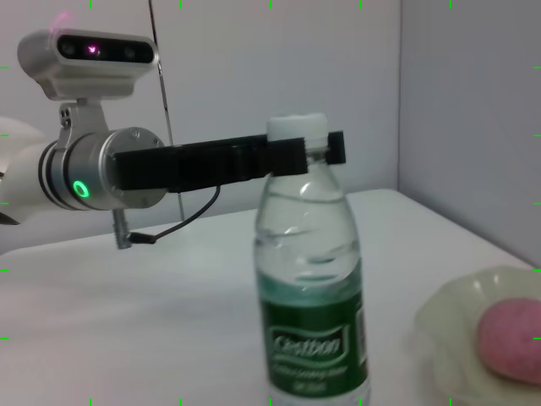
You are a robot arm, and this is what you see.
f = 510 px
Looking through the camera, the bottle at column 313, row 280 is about 10.9 in away.
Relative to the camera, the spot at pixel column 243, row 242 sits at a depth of 26.7 in.
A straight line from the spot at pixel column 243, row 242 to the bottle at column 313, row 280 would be 16.0 in long.
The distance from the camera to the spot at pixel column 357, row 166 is 33.5 in.
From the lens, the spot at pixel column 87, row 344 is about 18.9 in away.
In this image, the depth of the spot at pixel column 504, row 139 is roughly 23.4 in.
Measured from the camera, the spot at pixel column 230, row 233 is 27.9 in away.
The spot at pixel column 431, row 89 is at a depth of 28.7 in.
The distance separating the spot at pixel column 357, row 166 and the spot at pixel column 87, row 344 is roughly 20.5 in.
